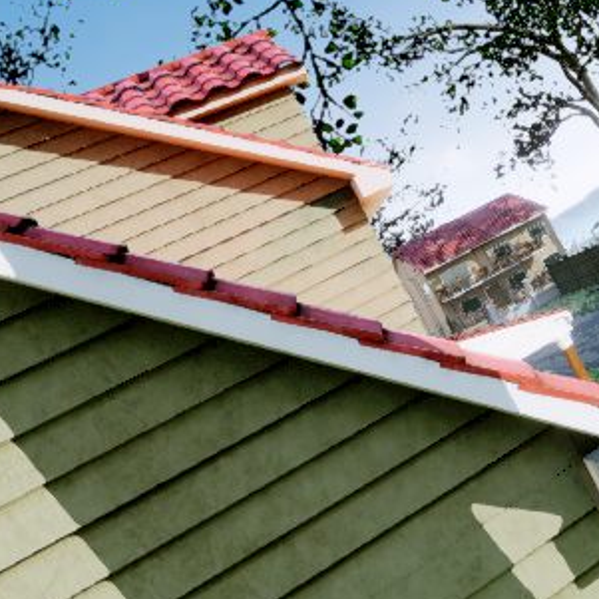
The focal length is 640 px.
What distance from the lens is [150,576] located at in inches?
123

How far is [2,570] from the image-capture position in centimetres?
311

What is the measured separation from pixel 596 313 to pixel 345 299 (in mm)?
25996

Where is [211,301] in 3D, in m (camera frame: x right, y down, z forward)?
(-0.37, 0.01, 3.00)

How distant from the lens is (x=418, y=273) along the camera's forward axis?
55074 mm

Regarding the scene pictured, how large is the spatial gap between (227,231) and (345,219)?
1510 mm

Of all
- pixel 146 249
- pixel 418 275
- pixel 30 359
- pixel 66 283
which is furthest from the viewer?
pixel 418 275

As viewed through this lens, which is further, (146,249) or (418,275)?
(418,275)

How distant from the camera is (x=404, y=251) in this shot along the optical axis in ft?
188

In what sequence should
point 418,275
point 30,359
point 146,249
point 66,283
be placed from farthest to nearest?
point 418,275 > point 146,249 > point 30,359 > point 66,283

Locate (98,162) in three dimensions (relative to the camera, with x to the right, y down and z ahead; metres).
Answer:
(-2.36, -1.68, 8.42)

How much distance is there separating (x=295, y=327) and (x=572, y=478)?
1.73 m

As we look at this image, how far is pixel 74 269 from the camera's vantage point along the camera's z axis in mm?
2985

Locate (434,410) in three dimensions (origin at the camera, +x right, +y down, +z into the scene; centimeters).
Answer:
(72, 59, 329)

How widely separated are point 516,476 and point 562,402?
514 mm

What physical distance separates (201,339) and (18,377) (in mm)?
806

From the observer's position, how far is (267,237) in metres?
8.42

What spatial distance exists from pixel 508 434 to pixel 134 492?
6.13 feet

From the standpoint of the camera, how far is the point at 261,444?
10.6ft

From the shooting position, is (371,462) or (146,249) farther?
(146,249)

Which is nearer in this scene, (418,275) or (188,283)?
(188,283)

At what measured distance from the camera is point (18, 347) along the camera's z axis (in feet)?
10.6

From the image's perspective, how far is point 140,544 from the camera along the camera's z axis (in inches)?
123
